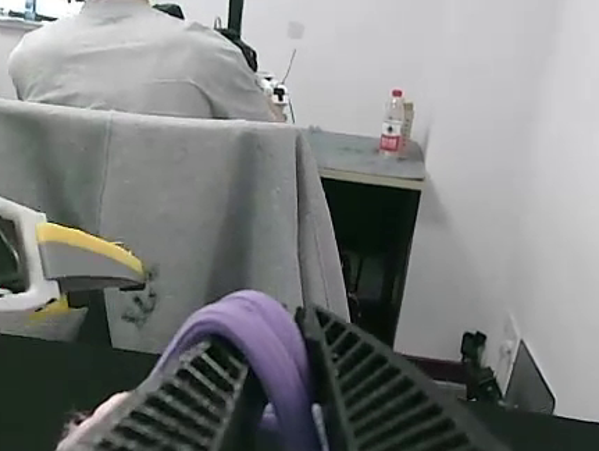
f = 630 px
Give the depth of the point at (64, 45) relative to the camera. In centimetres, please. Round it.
103 cm
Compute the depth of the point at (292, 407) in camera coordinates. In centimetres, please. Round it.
11 cm
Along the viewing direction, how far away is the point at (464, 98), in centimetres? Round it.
181 cm
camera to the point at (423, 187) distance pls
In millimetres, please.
1762 mm
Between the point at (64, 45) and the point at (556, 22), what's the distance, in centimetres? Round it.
127 cm
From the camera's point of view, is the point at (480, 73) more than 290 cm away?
No
